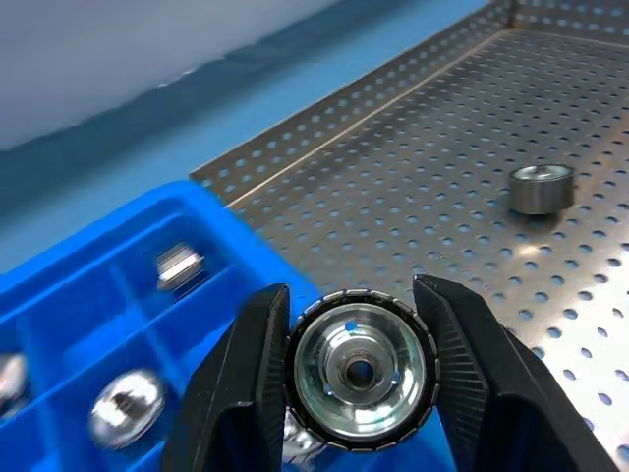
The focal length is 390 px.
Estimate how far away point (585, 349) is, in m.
0.20
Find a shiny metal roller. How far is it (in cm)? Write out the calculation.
Position in the image: (361, 372)
Opposite edges: (361, 289), (361, 450)
Span in the image = 450 - 289 = 161 px
True span: about 3.3 cm
Distance = focal length * true span / span in the image = 390 * 3.3 / 161 = 8.0 cm
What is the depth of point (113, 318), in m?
0.24
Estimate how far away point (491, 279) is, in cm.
23.9
